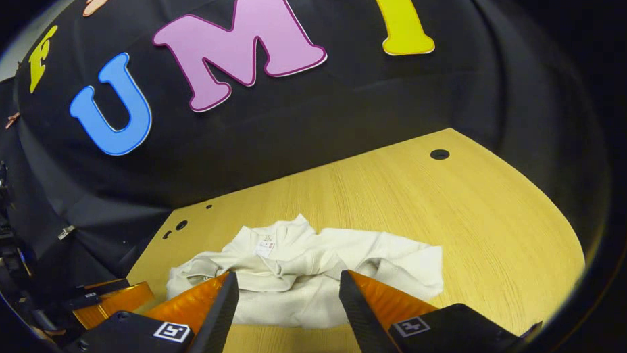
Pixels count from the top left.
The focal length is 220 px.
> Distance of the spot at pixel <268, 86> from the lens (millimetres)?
492
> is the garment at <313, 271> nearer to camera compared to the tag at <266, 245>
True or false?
true
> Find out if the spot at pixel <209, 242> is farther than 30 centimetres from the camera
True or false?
true
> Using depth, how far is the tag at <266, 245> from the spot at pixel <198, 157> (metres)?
0.355
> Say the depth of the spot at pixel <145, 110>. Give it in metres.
0.417
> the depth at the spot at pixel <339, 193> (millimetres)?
551
